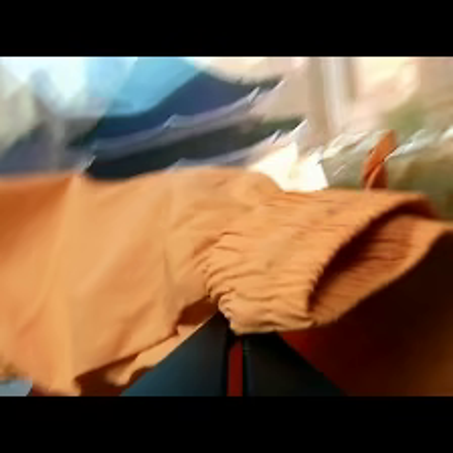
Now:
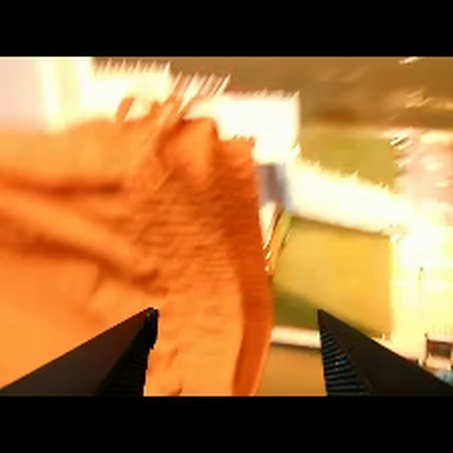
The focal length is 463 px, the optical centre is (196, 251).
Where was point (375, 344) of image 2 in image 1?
on the gripper
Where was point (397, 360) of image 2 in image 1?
on the gripper
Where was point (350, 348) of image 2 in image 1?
on the gripper
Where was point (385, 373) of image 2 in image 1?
on the gripper
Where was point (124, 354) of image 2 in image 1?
on the gripper
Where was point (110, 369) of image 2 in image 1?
on the gripper
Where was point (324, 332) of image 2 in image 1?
on the gripper
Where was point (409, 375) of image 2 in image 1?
on the gripper
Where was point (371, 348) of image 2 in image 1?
on the gripper
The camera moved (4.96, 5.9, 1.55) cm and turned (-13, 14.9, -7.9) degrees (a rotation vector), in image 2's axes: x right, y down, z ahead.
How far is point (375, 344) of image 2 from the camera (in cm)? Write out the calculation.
Match in image 1: it moves with the camera, so can't triangulate
Depth by eye: about 13.2 cm
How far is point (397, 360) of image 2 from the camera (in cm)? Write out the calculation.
Match in image 1: it moves with the camera, so can't triangulate
Depth by eye: about 12.1 cm
